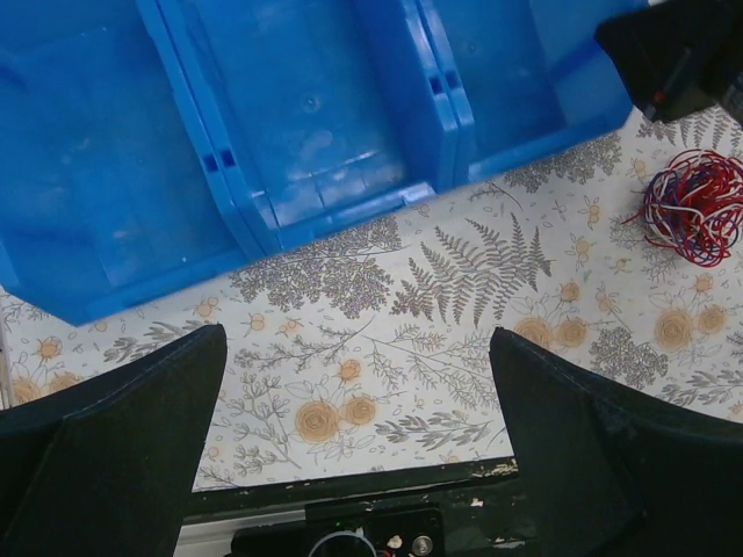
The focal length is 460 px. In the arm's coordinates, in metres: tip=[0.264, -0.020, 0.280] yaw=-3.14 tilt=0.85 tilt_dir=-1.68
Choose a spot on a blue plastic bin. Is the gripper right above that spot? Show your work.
Blue plastic bin: at (323, 107)
Where the gripper would land: (326, 292)
Gap right in the picture ≈ -0.003 m
Gap up in the picture ≈ 0.162 m
Picture right, in the arm's axes = (cos(yaw), sin(yaw)) = (cos(-3.14), sin(-3.14)) = (-1.000, -0.002)
Picture up, in the arm's axes = (-sin(yaw), cos(yaw)) = (0.002, -1.000)
Move = gap right × picture right + gap up × picture up = -0.003 × (-1.000, -0.002) + 0.162 × (0.002, -1.000) = (0.003, -0.162) m
New position = tip + move = (0.264, -0.020) + (0.003, -0.162) = (0.267, -0.182) m
Length of the move = √(0.003² + (-0.162)²) = 0.162 m
Lined up (within 0.02 m)? 0.162 ≥ 0.02, so no
